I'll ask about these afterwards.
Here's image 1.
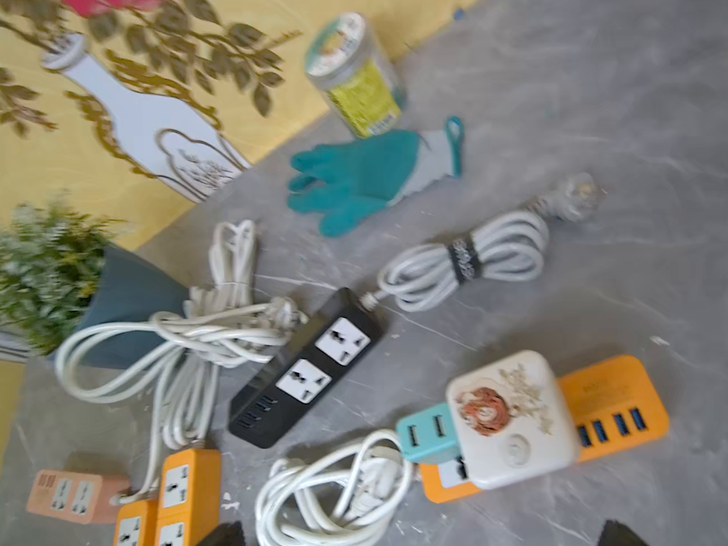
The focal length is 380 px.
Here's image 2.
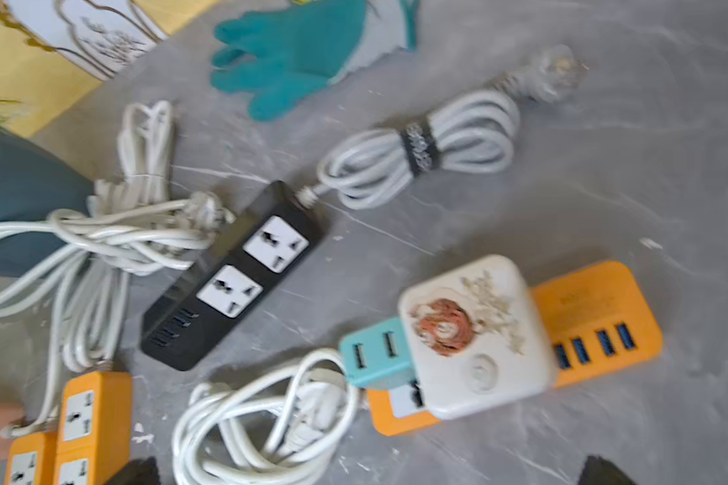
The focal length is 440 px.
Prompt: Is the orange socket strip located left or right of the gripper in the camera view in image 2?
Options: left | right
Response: right

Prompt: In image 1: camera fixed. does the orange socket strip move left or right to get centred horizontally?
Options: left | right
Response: left

